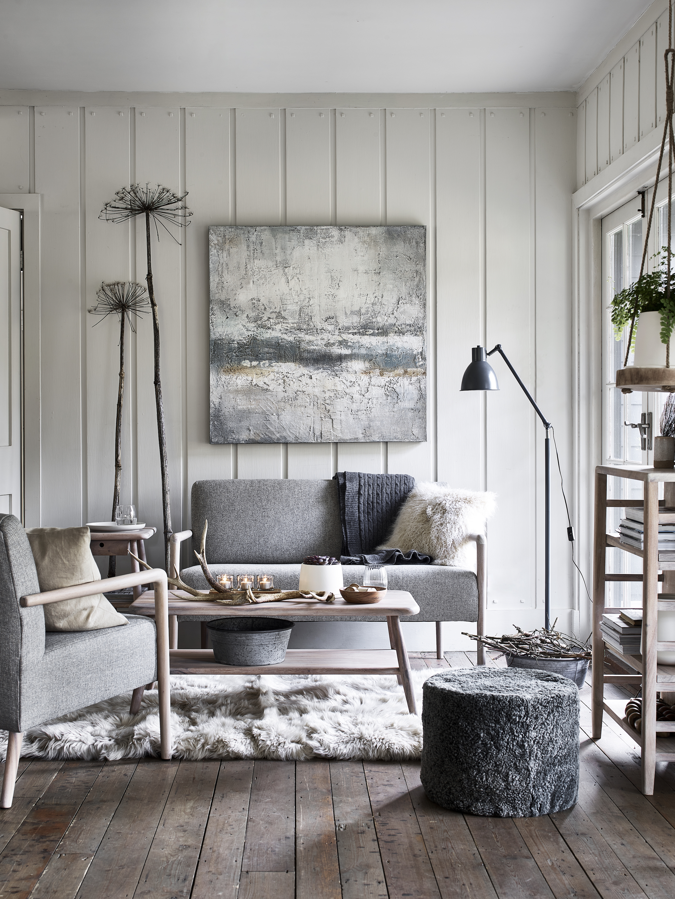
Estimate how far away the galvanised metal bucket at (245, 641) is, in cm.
282.8
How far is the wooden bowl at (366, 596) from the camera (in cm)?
283.8
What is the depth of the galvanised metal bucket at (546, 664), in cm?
330.9
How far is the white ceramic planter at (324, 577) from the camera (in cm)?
297.3
